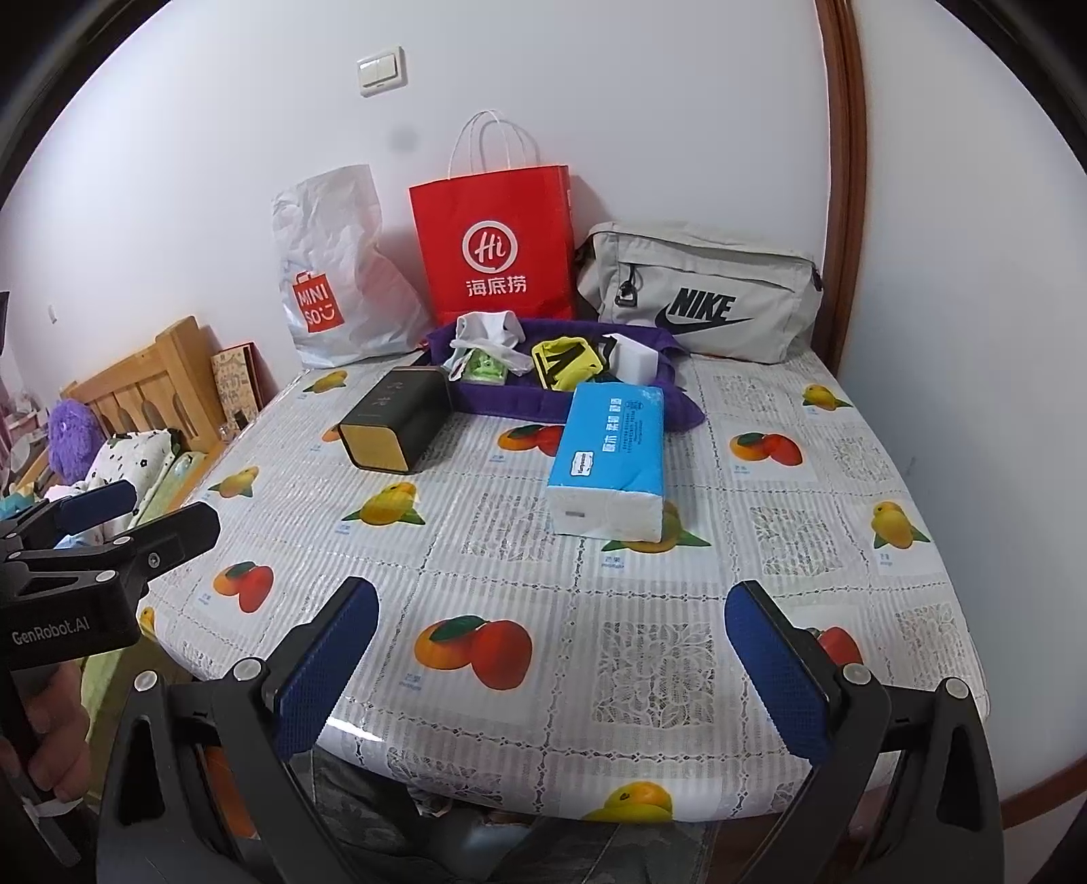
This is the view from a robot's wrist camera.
the blue tissue pack physical width (centimeters) ... 8.4
viewer distance to the white cloth at (492, 332) (centimeters) ... 59.5
range to the purple cloth tray (centimeters) ... 46.8
